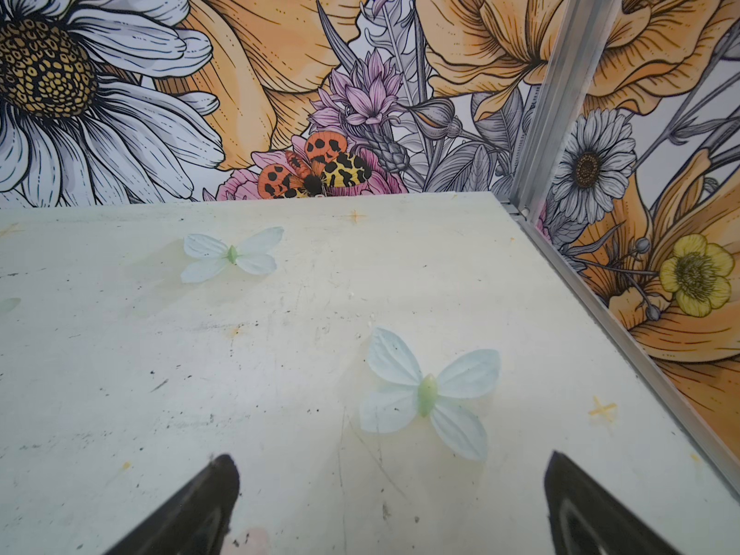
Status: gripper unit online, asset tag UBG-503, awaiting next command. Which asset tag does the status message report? UBG-503
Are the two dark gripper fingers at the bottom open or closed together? They are open, with a wide gap between them.
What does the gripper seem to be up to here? Possibly reaching for a pale butterfly
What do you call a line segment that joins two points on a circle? It is called a chord.
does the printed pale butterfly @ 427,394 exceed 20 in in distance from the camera nope
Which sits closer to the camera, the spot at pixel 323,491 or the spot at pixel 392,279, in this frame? the spot at pixel 323,491
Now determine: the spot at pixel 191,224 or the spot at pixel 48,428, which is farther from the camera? the spot at pixel 191,224
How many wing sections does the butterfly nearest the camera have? It has four wing sections.
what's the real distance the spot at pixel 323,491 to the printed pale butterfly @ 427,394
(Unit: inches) approximately 3.4 in
